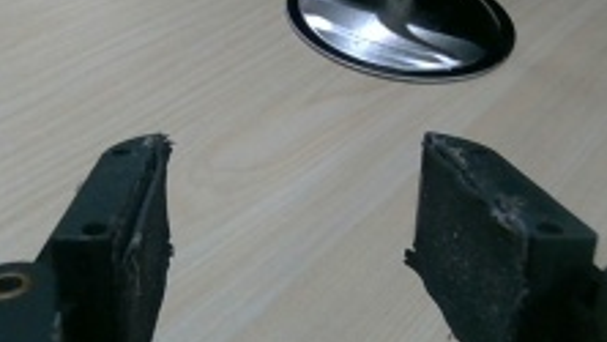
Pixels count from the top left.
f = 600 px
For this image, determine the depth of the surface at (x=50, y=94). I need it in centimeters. 30.4 cm
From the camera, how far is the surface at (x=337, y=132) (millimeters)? 310 mm
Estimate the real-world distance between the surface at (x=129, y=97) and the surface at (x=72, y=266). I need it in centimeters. 25.5 cm
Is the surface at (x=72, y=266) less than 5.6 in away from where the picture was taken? Yep
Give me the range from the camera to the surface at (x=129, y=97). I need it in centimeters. 31.0 cm
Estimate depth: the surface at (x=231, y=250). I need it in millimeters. 249 mm
